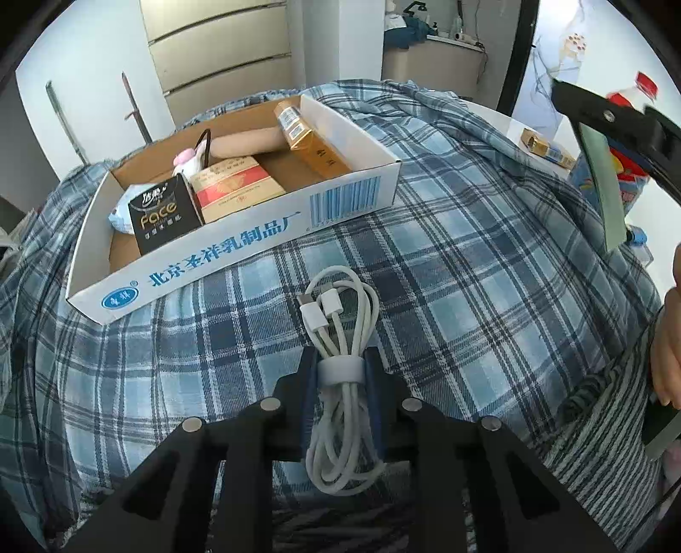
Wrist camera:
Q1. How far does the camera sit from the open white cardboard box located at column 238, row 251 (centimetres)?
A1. approximately 15.0cm

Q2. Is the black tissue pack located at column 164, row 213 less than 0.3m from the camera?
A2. yep

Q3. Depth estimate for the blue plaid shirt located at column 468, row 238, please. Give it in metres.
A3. approximately 0.173m

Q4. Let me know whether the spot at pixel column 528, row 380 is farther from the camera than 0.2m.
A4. nope

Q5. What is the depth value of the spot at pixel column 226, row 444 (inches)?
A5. approximately 2.5in

